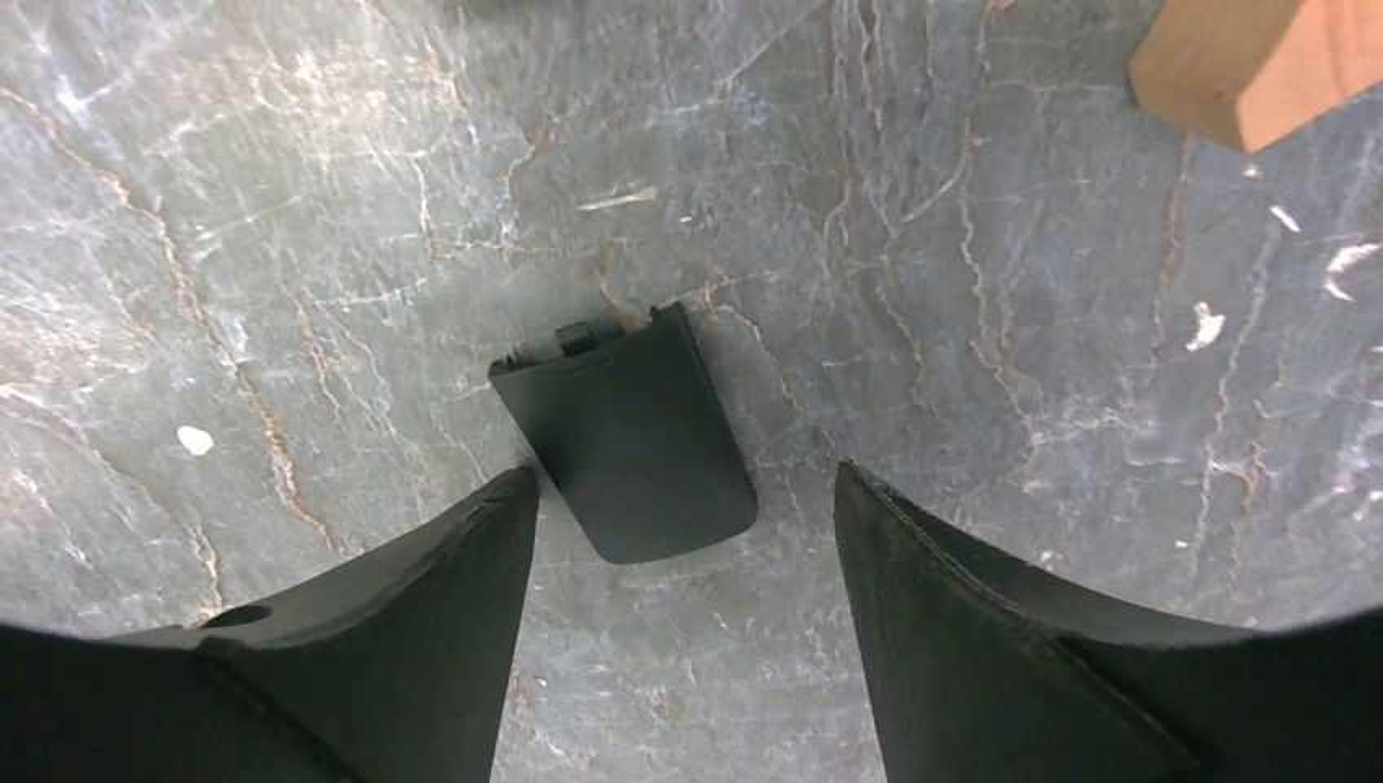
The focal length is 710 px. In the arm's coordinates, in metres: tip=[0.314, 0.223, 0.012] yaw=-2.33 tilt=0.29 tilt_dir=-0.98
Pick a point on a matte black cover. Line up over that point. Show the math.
Matte black cover: pixel (617, 411)
Going straight down, the gripper lands at: (681, 474)
Gap right in the image ≈ -0.012 m
Gap up in the image ≈ 0.019 m
Image right, in the arm's axes = (cos(yaw), sin(yaw)) = (cos(-2.33), sin(-2.33)) = (-0.688, -0.725)
Image up, in the arm's axes = (-sin(yaw), cos(yaw)) = (0.725, -0.688)
Move = gap right · image right + gap up · image up = -0.012 · (-0.688, -0.725) + 0.019 · (0.725, -0.688) = (0.022, -0.004) m
New position = tip + move = (0.314, 0.223) + (0.022, -0.004) = (0.336, 0.219) m
Length of the move = √(0.022² + (-0.004)²) = 0.022 m
Lined up already (within 0.02 m)? 0.022 ≥ 0.02, so no
